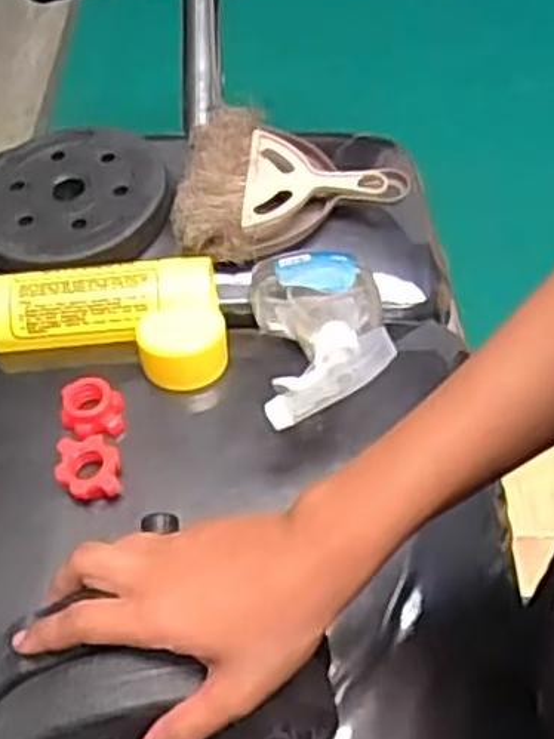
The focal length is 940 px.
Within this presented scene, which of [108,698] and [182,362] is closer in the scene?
[108,698]

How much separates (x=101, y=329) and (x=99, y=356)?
0.022 m

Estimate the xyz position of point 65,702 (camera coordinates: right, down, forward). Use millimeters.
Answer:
(-94, 147, 428)

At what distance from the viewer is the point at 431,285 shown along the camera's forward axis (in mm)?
817

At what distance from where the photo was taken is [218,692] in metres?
0.408

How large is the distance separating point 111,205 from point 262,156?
13.7 centimetres

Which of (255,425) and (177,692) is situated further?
(255,425)

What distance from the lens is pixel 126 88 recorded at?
1.597 meters

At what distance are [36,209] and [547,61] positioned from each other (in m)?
1.343

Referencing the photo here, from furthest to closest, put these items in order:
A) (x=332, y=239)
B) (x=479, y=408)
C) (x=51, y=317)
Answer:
(x=332, y=239)
(x=51, y=317)
(x=479, y=408)

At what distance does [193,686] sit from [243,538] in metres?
0.067

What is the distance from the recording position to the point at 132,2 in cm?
139.8

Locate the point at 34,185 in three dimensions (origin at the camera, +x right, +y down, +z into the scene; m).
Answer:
(-0.213, -0.161, 0.805)

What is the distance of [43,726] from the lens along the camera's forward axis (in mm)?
430

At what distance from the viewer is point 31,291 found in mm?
715

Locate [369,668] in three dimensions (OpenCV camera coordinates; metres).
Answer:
(0.055, 0.177, 0.582)

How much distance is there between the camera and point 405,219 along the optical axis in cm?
82.9

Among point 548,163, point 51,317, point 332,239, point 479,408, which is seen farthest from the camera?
point 548,163

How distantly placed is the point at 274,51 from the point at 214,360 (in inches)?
47.43

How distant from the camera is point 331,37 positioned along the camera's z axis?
172.4cm

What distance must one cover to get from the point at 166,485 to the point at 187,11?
0.760m

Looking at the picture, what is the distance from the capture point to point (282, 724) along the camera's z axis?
473mm

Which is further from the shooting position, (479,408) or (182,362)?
(182,362)
